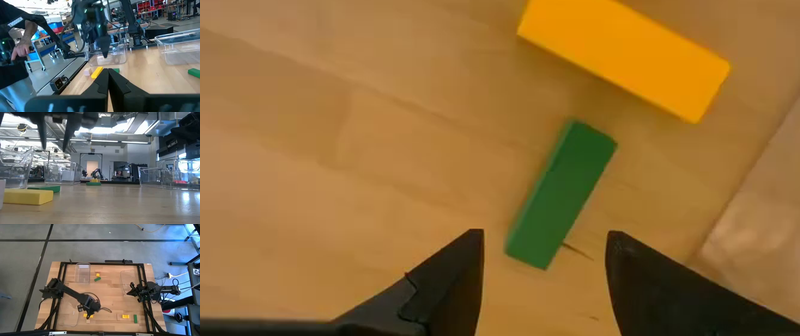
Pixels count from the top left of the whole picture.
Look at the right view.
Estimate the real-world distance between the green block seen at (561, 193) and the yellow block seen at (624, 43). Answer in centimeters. approximately 8.0 centimeters
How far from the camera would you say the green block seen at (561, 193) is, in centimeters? approximately 20.2 centimeters
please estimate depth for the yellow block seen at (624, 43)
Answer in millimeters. approximately 181 millimeters
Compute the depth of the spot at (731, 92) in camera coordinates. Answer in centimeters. approximately 18.7 centimeters
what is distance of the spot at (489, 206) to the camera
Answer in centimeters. approximately 21.2 centimeters
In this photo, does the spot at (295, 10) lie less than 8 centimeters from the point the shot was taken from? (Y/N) N
